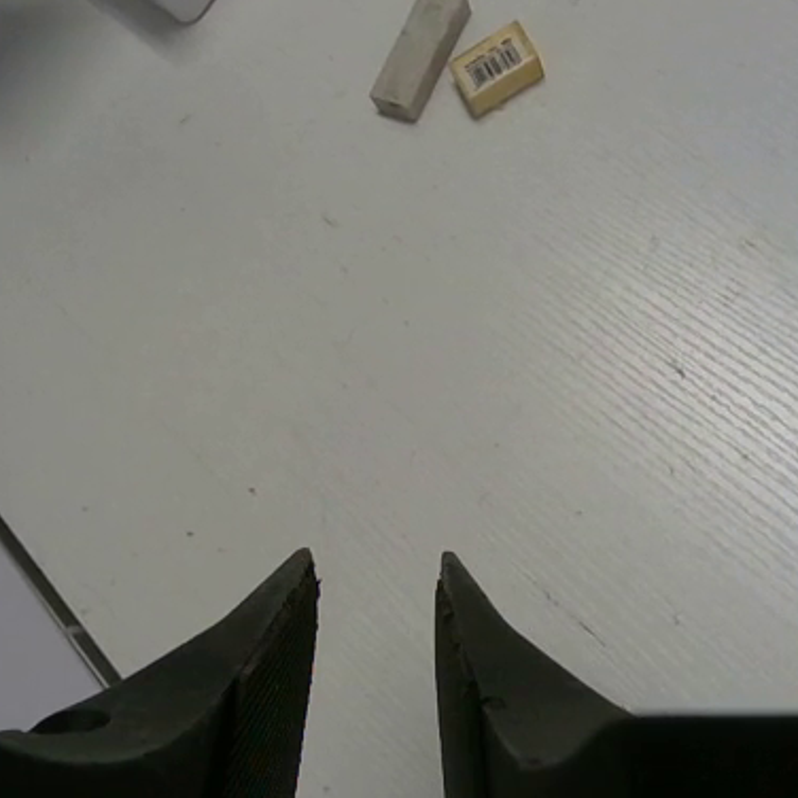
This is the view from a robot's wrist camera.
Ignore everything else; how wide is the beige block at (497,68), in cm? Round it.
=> ~3 centimetres.
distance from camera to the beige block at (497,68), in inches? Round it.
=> ~13 inches.
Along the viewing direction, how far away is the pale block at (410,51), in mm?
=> ~347 millimetres.
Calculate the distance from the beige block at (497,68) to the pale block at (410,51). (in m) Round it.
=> ~0.04 metres.
